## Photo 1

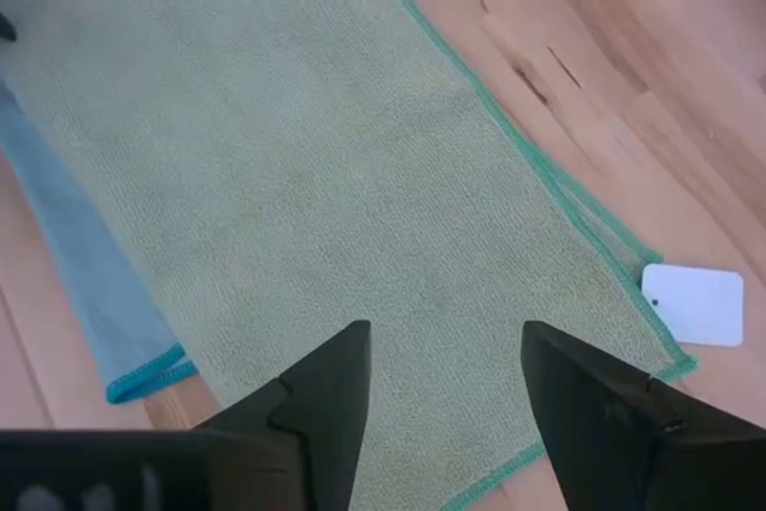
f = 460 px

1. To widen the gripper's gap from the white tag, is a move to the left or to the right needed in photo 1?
left
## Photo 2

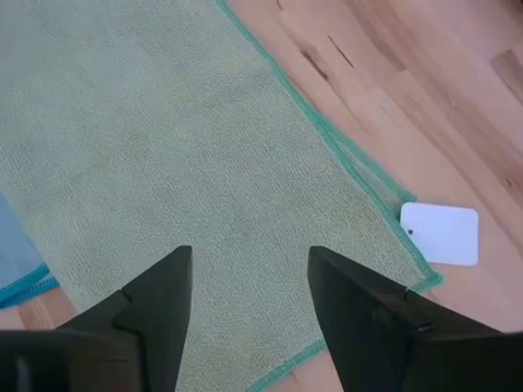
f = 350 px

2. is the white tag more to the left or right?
right
